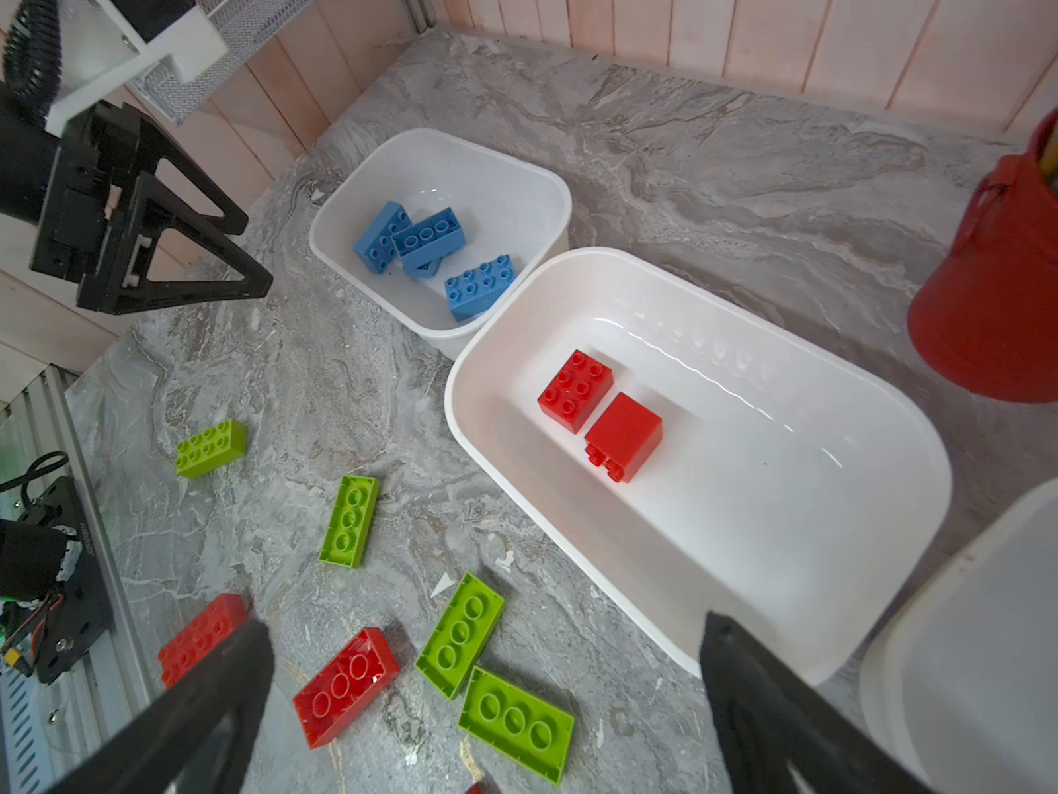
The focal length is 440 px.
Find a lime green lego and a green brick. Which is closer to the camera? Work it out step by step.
Lime green lego: pixel (357, 494), depth: about 36.2 cm
Green brick: pixel (454, 646), depth: about 28.8 cm
Depths: 28.8 < 36.2
Answer: green brick
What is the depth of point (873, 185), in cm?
33.2
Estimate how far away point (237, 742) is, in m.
0.082
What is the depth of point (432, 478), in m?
0.355
